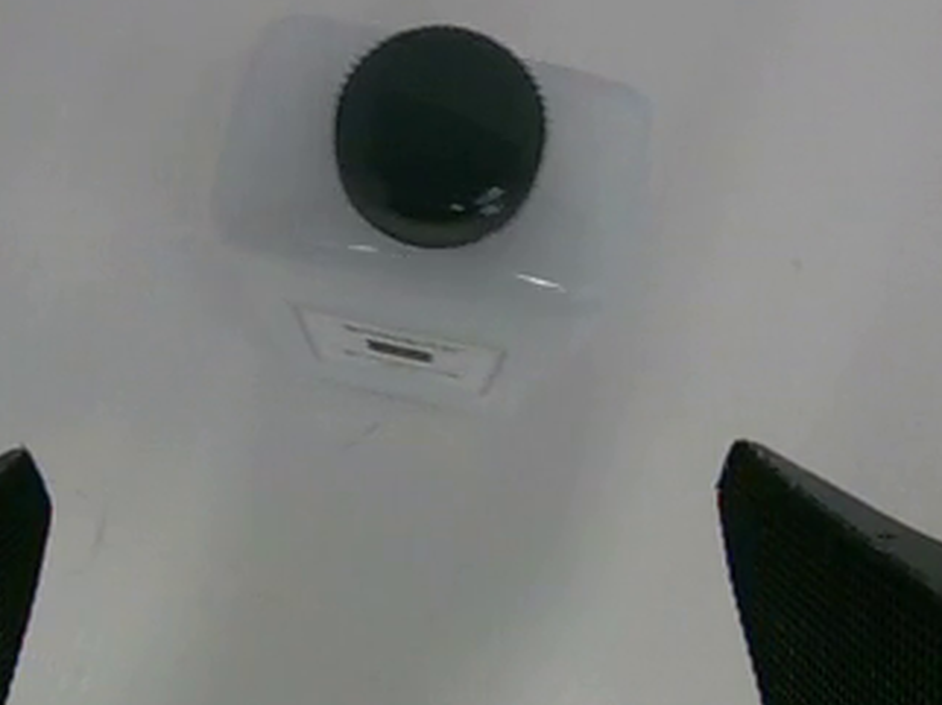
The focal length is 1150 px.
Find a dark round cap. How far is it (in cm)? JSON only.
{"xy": [437, 109], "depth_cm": 18.2}
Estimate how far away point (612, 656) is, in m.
0.340
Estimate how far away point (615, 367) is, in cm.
35.6
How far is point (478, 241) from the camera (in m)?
0.188
